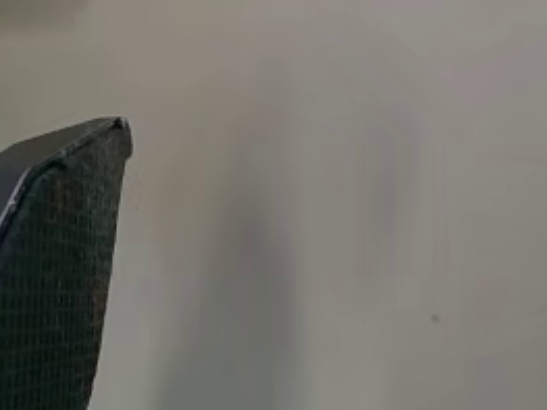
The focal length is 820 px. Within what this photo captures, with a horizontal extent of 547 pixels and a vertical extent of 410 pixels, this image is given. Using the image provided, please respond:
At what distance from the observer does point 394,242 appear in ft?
0.49

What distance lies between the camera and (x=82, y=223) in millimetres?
86

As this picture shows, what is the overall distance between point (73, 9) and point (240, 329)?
75 mm

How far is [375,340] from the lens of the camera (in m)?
0.14

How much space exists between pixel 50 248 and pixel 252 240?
70 millimetres

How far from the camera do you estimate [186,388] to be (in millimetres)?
130

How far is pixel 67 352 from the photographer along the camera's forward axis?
0.08 meters

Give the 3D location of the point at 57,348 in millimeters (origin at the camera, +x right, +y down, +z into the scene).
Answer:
(-20, 13, 78)

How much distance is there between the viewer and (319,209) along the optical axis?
0.15 metres

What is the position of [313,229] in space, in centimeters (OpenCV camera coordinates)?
(0.7, 0.4, 14.8)

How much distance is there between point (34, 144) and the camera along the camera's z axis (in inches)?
3.37

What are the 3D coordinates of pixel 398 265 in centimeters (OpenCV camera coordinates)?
(2.2, 1.1, 14.8)

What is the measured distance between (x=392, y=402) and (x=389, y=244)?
0.03m

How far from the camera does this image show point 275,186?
151 mm

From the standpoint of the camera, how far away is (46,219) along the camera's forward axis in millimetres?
76
